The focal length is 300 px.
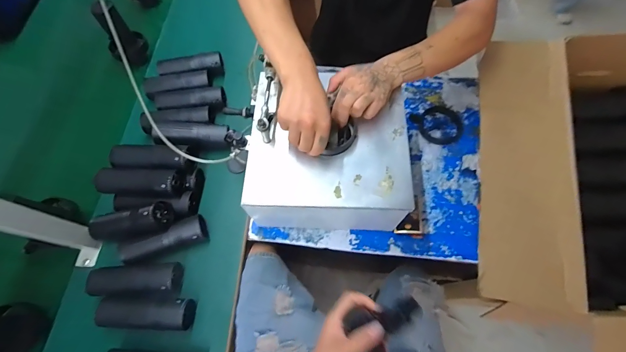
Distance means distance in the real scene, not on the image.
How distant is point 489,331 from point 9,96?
69.93 inches

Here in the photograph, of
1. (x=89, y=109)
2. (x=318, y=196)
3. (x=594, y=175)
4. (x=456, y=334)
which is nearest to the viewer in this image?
(x=318, y=196)

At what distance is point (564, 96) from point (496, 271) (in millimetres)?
437

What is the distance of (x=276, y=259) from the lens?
0.659m

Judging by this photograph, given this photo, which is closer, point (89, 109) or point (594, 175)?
point (594, 175)

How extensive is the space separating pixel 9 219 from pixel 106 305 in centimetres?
21.0

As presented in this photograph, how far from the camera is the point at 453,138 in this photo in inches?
29.12

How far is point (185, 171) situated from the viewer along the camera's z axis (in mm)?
633

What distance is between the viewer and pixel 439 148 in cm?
73.3

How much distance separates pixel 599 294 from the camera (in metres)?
0.678

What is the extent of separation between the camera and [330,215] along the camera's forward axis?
0.667 metres

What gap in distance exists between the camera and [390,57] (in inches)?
22.76

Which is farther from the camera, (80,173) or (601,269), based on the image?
(80,173)

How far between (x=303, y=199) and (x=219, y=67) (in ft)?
1.572

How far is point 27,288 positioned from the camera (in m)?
0.627

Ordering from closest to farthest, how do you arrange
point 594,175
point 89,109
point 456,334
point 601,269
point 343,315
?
point 343,315 → point 601,269 → point 594,175 → point 89,109 → point 456,334

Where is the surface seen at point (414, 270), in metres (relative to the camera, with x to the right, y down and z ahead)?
(0.282, 0.263, 0.826)

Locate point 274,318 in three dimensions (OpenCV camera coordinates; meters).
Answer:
(-0.072, 0.268, 0.563)

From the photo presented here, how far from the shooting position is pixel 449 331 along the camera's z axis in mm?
1197

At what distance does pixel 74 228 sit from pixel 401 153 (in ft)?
2.143

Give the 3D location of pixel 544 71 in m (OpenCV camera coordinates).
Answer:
(0.537, -0.243, 0.694)

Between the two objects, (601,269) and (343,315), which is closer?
(343,315)

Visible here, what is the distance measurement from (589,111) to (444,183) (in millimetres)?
537
